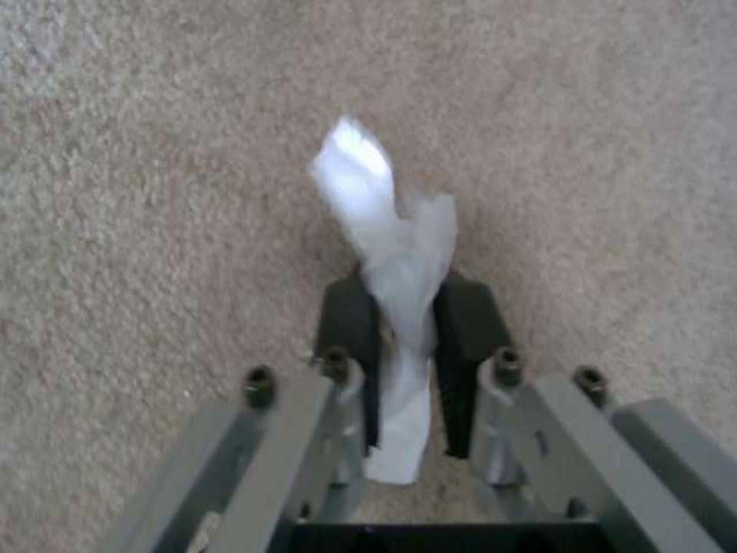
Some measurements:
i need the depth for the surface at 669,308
17.6 centimeters.
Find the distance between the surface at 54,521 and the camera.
12.3 centimeters.
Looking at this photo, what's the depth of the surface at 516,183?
15.8 centimeters.
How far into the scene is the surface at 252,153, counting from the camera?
13.8 centimeters.
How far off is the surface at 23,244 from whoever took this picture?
12.2 centimeters.
